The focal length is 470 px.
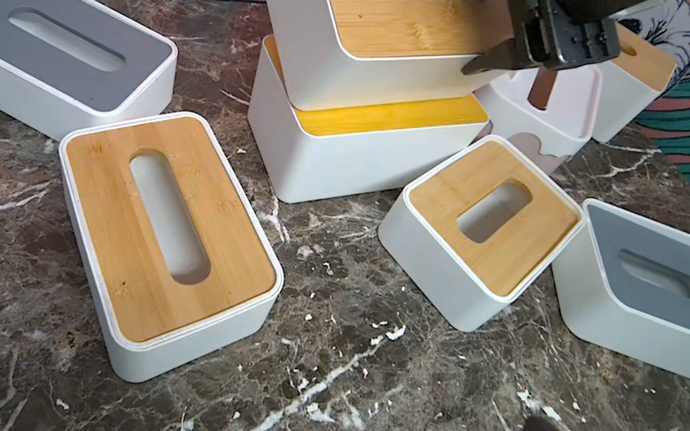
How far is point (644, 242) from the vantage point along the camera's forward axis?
1.735 ft

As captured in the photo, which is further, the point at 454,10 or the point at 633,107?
the point at 633,107

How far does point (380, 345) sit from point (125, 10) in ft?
1.52

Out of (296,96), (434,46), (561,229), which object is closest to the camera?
(434,46)

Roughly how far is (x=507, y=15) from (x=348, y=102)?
137 mm

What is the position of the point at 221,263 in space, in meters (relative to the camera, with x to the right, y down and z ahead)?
(-0.090, 0.031, 0.333)

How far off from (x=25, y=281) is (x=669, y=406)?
22.35 inches

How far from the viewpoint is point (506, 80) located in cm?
56.1

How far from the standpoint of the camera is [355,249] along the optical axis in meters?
0.46

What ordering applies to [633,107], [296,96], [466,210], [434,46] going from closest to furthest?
[434,46]
[296,96]
[466,210]
[633,107]

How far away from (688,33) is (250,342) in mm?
806

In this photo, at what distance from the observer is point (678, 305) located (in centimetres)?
48.8

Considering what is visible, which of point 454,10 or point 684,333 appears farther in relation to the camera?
point 684,333

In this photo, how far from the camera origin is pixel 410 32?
33.8 centimetres

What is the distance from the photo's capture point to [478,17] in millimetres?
367

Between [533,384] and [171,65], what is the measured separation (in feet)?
1.39

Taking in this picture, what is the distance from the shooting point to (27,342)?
0.31m

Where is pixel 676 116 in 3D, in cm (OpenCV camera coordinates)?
(51.2, -15.1, 81.8)

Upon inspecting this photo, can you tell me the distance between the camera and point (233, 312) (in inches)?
12.53

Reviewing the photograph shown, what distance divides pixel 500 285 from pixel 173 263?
0.26 m

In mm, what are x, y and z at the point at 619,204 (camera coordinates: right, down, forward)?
(339, -17, 654)

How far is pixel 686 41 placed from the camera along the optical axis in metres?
0.79

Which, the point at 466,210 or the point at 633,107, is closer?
the point at 466,210
